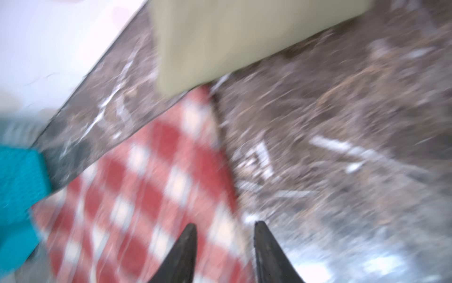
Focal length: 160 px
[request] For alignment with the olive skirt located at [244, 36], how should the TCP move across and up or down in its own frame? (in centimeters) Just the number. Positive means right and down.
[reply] [2.1, -10.3]
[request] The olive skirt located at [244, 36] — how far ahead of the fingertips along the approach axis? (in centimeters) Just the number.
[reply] 12.8
